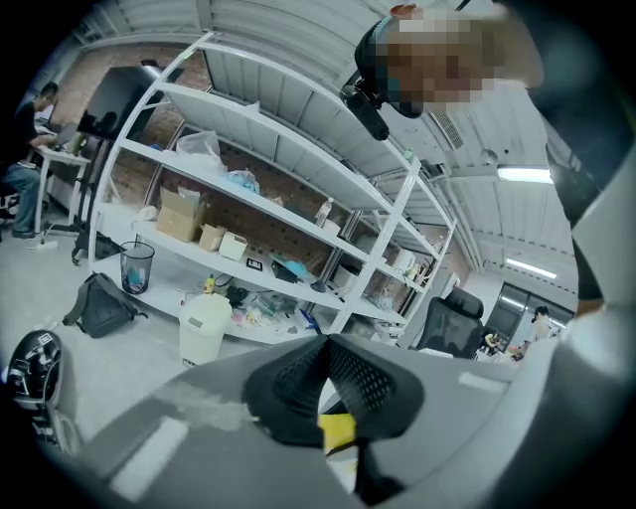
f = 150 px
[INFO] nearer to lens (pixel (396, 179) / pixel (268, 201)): pixel (268, 201)
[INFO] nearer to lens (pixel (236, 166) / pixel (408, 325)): pixel (236, 166)
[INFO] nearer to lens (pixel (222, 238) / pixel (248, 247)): pixel (222, 238)
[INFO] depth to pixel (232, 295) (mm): 1080
